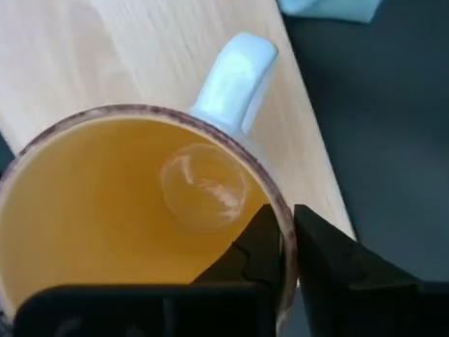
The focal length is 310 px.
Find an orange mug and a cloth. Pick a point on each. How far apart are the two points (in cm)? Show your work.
Orange mug: at (99, 193), depth ~ 12.8 cm
Cloth: at (348, 5), depth ~ 17.9 cm
Gap in the image plane ~ 15.7 cm
Depth gap = 17.9 - 12.8 = 5.1 cm
Total distance = sqrt(gap in the image plane**2 + depth gap**2) = sqrt(15.7**2 + 5.1**2) = 16.5 cm
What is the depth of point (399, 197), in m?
0.22
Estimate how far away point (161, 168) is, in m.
0.15
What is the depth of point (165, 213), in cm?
15.6
